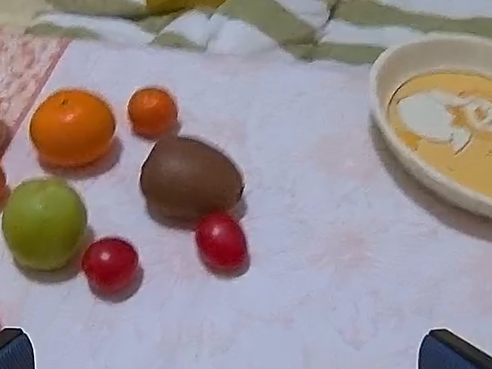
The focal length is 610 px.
1. Which horizontal direction does the kiwi take toward the bowl at (481, 122) in this image, right or left?
right
2. is the kiwi narrow enough for a gripper opening of 2 in? Yes or no?
no
3. Answer down or up: on screen, which way is the bowl at (481, 122) from the kiwi?
up
